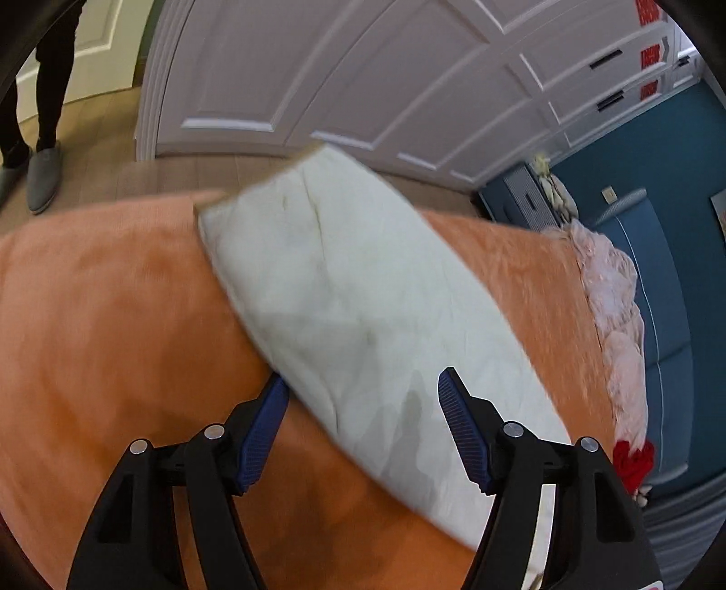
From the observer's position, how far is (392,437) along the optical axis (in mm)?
137

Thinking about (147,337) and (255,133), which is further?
(255,133)

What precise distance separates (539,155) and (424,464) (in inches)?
72.16

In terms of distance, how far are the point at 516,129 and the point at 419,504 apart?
143.6 centimetres

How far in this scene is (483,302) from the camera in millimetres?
224

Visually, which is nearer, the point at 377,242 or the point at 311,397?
the point at 311,397

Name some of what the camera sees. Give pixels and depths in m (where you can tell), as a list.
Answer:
- orange bedspread (114, 326)
- white wardrobe doors (363, 67): 0.551 m

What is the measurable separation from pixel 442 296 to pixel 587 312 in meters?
1.011

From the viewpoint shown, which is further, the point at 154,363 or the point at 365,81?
the point at 365,81

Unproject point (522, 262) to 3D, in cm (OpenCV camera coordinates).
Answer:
(24.9, -6.7, 39.4)

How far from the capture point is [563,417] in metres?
0.356

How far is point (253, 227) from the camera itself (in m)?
0.130

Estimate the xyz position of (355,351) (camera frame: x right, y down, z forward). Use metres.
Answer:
(-0.005, 0.023, 0.139)

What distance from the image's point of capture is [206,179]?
2.119 ft

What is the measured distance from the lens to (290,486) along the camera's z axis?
0.352 feet

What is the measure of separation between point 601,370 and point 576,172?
4.216 ft

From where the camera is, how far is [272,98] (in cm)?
56.4

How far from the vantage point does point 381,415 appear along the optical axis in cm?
13.7
